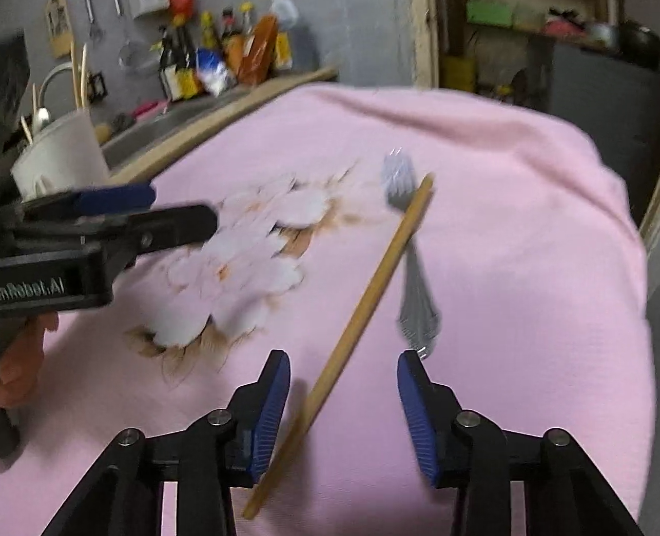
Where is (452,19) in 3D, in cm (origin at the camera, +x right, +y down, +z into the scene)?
(67.0, -140.0, 125.9)

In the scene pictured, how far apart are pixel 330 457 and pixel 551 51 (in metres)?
1.178

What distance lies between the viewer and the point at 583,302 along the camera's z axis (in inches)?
5.00

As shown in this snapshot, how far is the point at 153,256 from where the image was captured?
0.727 feet

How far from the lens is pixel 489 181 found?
8.84 inches

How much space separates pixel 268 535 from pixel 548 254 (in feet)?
0.668

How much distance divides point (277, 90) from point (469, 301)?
61.6 centimetres

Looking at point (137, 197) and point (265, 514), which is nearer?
point (265, 514)

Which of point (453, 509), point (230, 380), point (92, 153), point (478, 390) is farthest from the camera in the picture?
point (92, 153)

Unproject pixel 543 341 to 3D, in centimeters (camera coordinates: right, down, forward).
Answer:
(9.9, 3.4, 12.0)

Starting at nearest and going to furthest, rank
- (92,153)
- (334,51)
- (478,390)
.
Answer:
1. (478,390)
2. (92,153)
3. (334,51)

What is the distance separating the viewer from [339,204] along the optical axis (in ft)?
0.750

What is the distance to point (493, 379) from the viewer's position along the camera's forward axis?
0.114 meters

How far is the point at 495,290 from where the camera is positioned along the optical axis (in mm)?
149

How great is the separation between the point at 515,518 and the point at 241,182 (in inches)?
12.12

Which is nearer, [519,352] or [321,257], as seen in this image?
[519,352]

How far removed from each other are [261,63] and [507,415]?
831 millimetres

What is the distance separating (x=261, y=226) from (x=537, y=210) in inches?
7.86

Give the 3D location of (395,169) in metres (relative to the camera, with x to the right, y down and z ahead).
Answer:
(0.055, -0.083, 0.252)

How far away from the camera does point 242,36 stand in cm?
71.5

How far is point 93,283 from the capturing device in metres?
0.075

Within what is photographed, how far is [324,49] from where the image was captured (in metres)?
0.690
